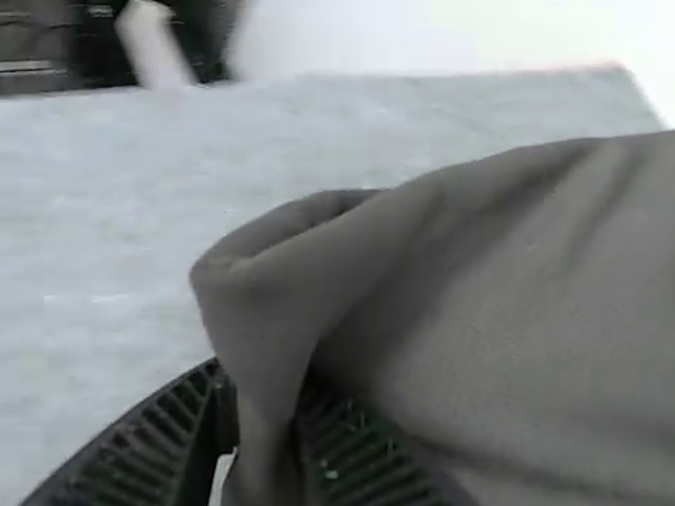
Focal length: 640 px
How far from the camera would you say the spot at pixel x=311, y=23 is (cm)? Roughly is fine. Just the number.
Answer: 108
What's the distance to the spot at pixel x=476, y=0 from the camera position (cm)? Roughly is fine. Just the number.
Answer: 77
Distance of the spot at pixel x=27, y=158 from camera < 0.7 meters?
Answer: yes
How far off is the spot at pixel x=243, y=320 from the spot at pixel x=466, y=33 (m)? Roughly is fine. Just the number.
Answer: 0.75
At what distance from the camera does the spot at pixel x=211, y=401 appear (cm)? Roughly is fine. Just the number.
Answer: 11
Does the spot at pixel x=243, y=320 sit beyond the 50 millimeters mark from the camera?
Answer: yes
